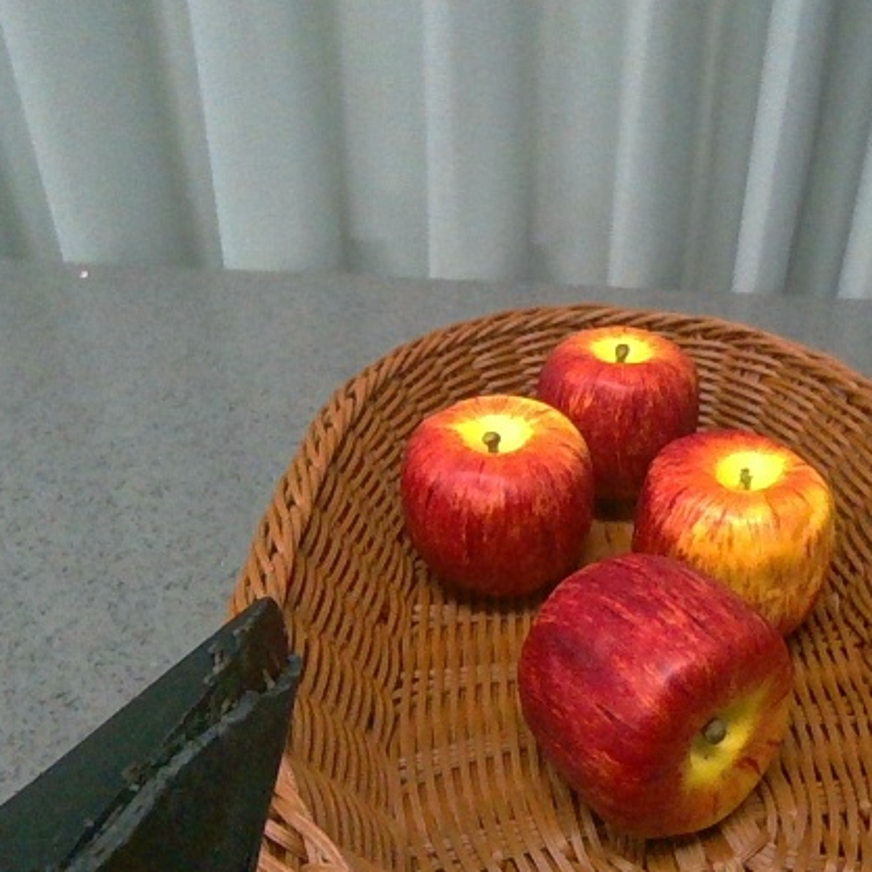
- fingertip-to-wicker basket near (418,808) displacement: Left: 1.8 inches, down: 5.4 inches, forward: 2.8 inches.
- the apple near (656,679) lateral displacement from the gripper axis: Right: 0.7 inches.
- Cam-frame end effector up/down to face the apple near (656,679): Down.
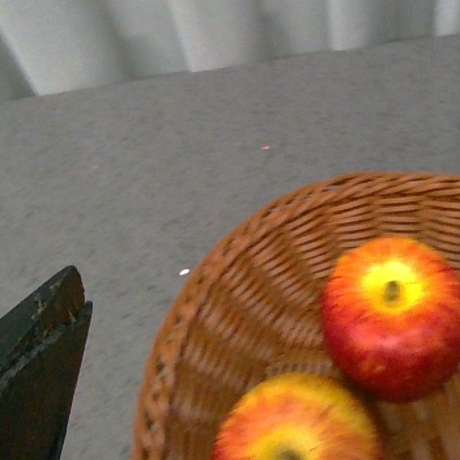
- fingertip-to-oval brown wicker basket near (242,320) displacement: Left: 0.4 inches, down: 5.7 inches, forward: 4.9 inches.
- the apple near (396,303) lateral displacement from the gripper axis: Right: 2.2 inches.
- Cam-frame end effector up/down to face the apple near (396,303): Down.
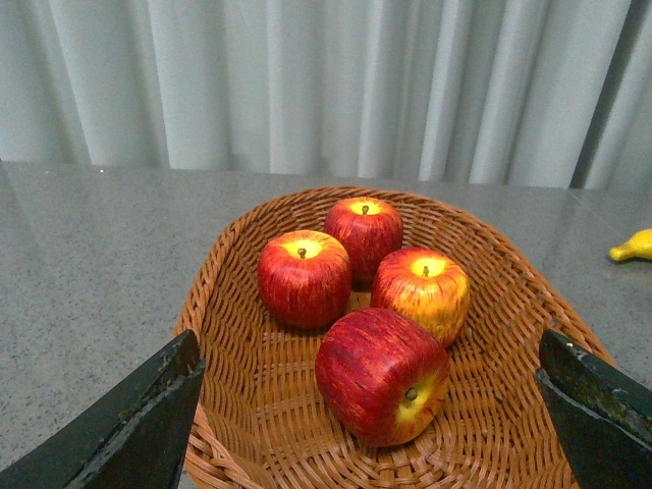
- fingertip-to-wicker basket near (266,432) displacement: Left: 1.7 inches, down: 5.4 inches, forward: 2.8 inches.
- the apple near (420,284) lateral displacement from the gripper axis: Right: 2.0 inches.
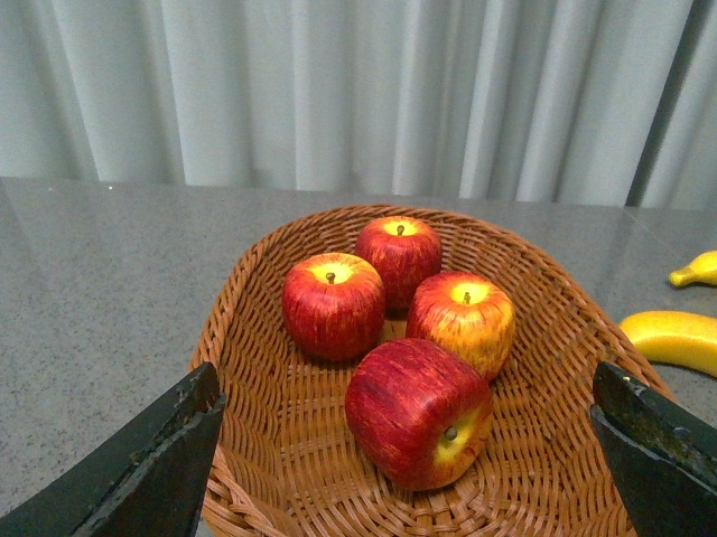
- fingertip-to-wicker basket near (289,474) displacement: Left: 1.8 inches, down: 5.4 inches, forward: 2.8 inches.
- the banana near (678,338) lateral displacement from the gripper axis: Right: 8.9 inches.
